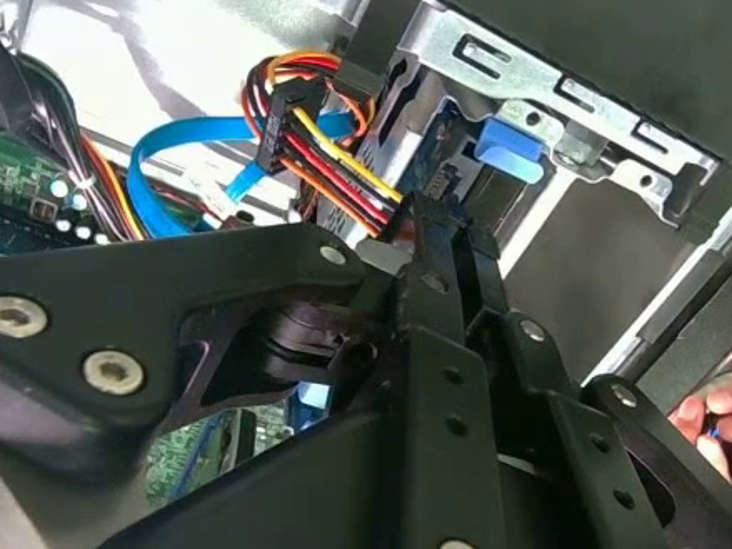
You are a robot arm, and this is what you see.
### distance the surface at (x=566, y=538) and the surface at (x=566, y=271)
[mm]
Approximately 186 mm.

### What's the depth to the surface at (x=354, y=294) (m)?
Approximately 0.115 m.

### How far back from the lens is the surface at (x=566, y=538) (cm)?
Approximately 8.1 cm.

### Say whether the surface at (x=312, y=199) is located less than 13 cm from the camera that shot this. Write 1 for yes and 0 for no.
0

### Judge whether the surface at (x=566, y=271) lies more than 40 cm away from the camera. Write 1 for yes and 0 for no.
0

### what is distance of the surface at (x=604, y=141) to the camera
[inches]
Approximately 6.3 in.

